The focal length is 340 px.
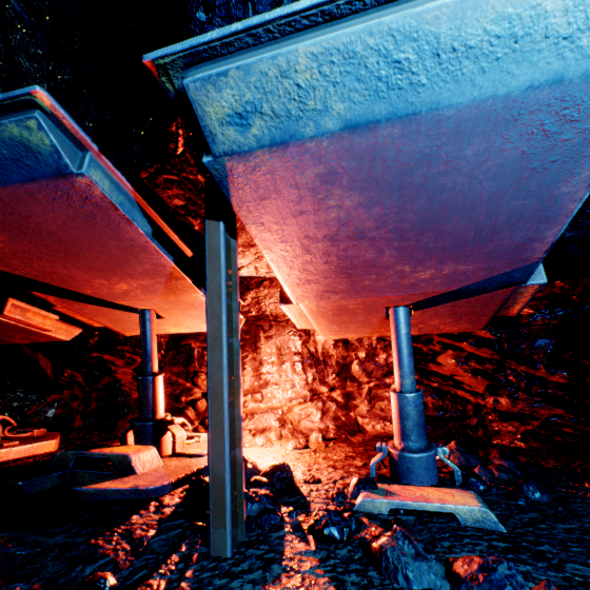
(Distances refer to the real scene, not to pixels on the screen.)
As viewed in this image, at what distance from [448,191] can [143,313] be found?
10.2ft

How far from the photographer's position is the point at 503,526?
201 centimetres

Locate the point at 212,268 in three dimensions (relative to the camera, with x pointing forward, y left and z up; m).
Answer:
(1.91, 0.47, 0.15)

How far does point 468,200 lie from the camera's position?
168 cm

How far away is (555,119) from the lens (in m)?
1.30

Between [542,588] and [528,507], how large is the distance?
1009 mm

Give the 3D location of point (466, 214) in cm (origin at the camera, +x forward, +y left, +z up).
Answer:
(177, -88, 41)

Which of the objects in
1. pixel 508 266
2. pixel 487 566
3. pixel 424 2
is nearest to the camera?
pixel 424 2

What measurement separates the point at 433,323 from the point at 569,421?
2513 millimetres

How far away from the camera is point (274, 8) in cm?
122

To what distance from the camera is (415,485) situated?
262 cm

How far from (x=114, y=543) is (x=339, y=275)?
2065 mm

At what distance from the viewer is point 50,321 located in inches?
173

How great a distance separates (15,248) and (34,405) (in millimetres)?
5650

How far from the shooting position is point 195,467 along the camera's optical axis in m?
2.86

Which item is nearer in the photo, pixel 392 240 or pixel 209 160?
pixel 209 160

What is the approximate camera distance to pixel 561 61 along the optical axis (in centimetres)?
114

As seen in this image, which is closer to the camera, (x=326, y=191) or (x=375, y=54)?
(x=375, y=54)

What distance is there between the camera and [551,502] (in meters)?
2.38

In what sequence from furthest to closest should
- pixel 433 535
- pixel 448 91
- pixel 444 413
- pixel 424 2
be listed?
pixel 444 413 → pixel 433 535 → pixel 448 91 → pixel 424 2

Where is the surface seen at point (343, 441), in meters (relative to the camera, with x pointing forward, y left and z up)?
(4.46, -0.65, -1.97)

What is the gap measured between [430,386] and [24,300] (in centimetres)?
715

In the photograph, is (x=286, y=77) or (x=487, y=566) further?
(x=487, y=566)
